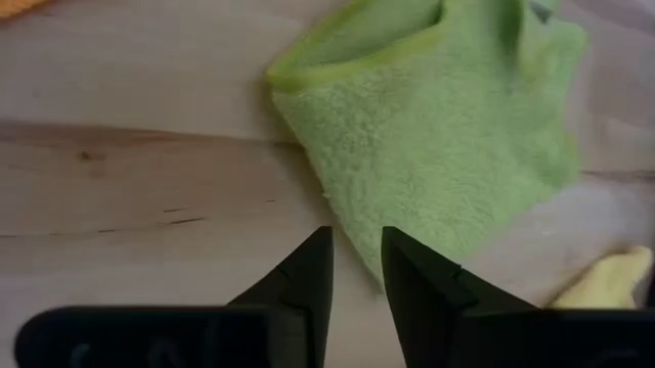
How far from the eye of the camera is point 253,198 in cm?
13.1

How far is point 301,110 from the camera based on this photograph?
12.3 centimetres

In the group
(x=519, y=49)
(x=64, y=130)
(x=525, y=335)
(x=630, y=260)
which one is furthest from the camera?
(x=630, y=260)

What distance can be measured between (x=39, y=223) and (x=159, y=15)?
7.3cm

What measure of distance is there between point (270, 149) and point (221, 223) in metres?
0.034

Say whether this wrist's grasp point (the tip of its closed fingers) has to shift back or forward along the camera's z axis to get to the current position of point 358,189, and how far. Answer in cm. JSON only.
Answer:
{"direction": "forward", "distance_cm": 3.2}

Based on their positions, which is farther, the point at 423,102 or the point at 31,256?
the point at 423,102

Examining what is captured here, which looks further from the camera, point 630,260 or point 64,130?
point 630,260

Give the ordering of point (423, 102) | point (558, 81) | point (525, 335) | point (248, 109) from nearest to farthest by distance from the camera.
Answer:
point (525, 335) < point (248, 109) < point (423, 102) < point (558, 81)

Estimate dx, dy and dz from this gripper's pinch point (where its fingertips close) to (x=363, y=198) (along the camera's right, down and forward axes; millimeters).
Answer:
(5, -14, 35)

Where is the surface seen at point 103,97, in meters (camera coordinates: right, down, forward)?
(-0.069, -0.028, 0.100)

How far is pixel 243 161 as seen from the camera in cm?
12.7

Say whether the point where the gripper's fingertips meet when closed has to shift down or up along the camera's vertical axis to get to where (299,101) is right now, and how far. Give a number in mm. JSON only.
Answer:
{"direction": "up", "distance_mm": 51}

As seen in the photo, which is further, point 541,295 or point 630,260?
point 630,260

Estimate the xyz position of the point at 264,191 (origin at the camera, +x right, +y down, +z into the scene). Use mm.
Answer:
(-26, 2, 133)

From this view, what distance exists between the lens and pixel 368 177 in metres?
0.143

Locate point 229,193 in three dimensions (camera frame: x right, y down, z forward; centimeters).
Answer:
(-3.8, 0.2, 12.6)

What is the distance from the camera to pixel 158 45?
0.345ft

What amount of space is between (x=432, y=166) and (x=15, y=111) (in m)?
0.157

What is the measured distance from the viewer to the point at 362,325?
176 mm

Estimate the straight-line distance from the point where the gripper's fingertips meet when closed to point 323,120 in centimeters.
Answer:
4.9

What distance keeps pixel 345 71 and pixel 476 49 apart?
0.084 meters

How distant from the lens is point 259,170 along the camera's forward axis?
0.131 metres

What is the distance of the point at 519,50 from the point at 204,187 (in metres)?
0.178

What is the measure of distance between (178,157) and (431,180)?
0.116 metres

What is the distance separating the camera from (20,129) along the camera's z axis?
0.092 m

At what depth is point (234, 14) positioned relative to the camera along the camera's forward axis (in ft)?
0.377
